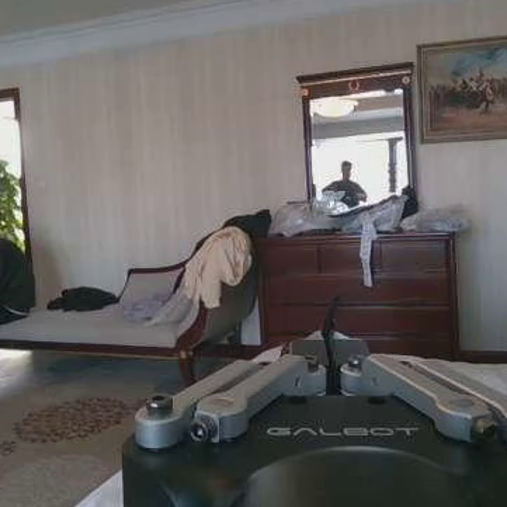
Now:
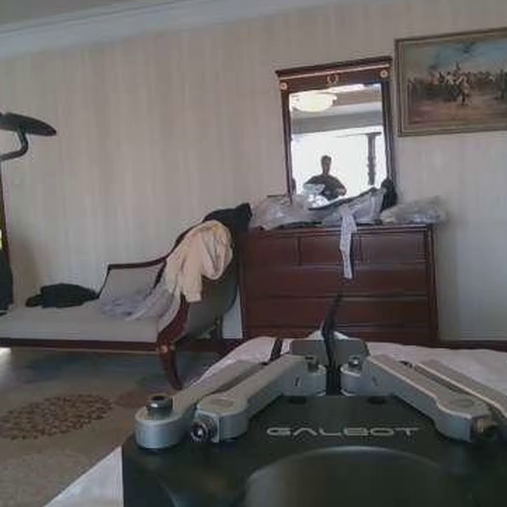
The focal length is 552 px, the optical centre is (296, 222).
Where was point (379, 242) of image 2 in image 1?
[400, 250]
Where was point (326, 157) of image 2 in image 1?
[347, 163]
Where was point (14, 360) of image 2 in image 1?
[35, 362]
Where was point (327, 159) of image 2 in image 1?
[348, 164]
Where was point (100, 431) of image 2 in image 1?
[118, 436]
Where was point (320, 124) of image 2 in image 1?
[341, 129]
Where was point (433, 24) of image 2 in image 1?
[456, 30]
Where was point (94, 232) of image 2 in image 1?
[115, 236]
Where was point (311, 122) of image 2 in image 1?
[331, 128]
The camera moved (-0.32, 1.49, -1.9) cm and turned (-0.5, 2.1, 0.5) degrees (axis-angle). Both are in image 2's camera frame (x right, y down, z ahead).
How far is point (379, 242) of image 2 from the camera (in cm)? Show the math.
Same point in image 1: (400, 250)
Lens distortion: small
Corrected for the turn = (400, 250) rotated by (0.5, -2.1, -0.5) degrees = (379, 244)
Disparity in y = 244 - 242 = 2 px, too small to triangulate
Depth ≈ 311.6 cm
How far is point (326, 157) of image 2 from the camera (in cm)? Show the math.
Same point in image 1: (347, 163)
Lens distortion: small
Corrected for the turn = (347, 163) rotated by (0.5, -2.1, -0.5) degrees = (326, 158)
Disparity in y = 158 - 157 = 1 px, too small to triangulate
Depth ≈ 361.5 cm
